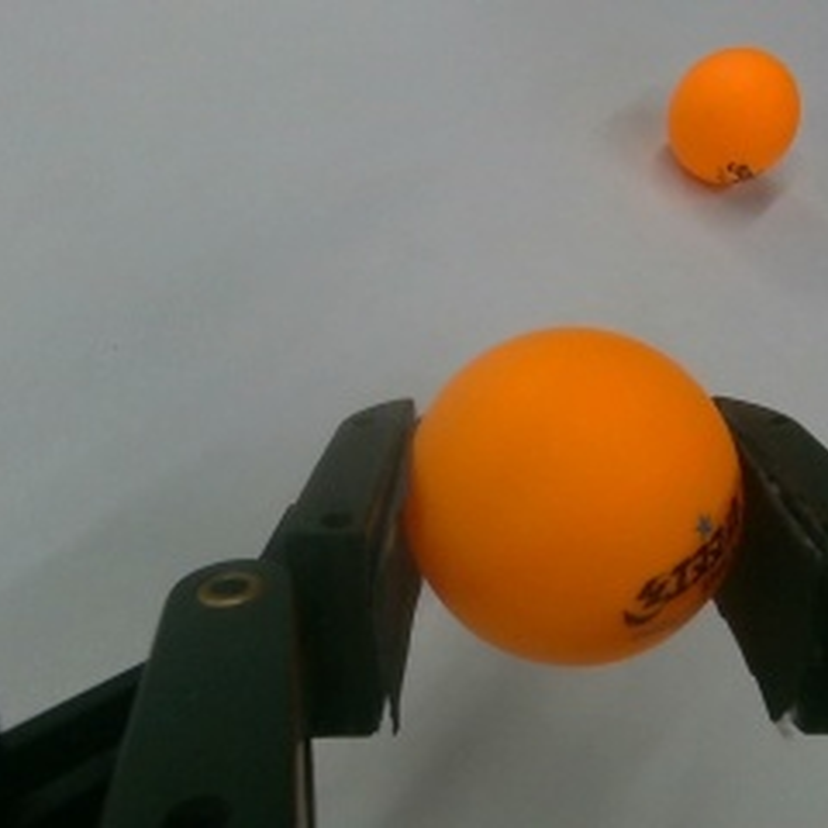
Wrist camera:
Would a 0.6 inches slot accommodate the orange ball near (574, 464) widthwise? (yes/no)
No.

